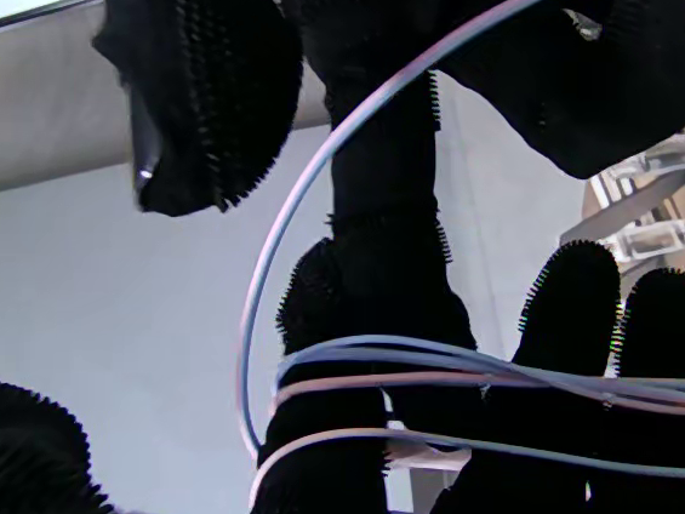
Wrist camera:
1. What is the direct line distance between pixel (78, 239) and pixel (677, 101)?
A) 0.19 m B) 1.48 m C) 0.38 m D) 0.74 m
D)
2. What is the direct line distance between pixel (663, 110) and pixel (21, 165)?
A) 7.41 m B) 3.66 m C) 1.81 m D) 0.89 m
D)
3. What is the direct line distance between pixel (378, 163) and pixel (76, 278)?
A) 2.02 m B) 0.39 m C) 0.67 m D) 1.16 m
C)
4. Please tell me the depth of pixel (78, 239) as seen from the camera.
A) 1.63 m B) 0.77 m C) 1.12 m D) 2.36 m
B)
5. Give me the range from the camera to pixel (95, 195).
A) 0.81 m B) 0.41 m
A)
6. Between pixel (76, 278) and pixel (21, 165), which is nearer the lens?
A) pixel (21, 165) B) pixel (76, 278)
B)
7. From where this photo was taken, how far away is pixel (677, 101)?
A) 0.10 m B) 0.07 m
A)
